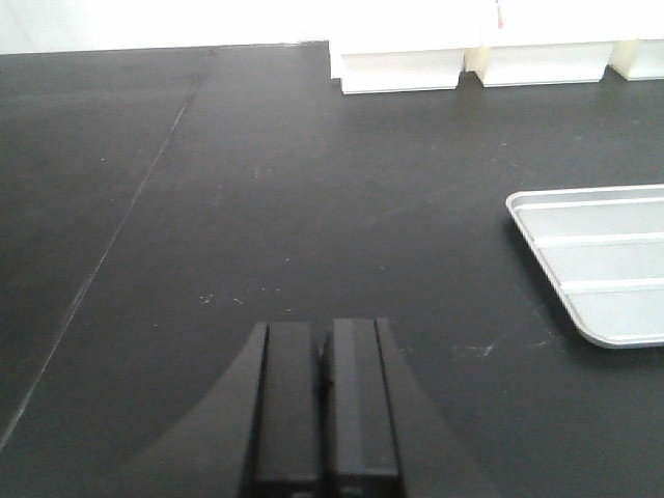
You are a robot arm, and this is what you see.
Along the viewing direction, how far away is the surface at <140, 148>? (Unit: inches) Leave out the unit.
19.3
Could you estimate how far the surface at <185, 208> is from the camera? (Unit: inches) Leave out the unit.
15.9
i need the depth for the surface at <644, 162>
(Unit: inches) Leave out the unit.
16.9
distance camera the surface at <323, 75>
(Unit: inches) Leave out the unit.
24.7
Is the surface at <204, 468> or is the surface at <563, 28> the farther one from the camera?
surface at <563, 28>
